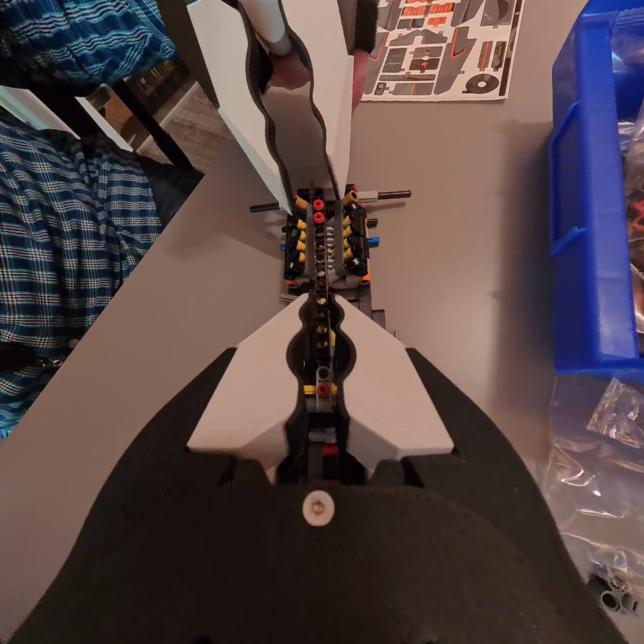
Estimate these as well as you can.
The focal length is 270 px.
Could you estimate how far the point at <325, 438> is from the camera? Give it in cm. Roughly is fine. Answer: The depth is 14 cm.
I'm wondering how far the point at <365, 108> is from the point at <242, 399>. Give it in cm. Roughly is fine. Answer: I'd say 27 cm.
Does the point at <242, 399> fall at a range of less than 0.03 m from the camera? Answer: no
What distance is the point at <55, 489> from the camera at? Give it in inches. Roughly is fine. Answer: Looks like 7 in.
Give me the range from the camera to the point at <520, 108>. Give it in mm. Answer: I'd estimate 206 mm.
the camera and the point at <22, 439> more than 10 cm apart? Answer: yes
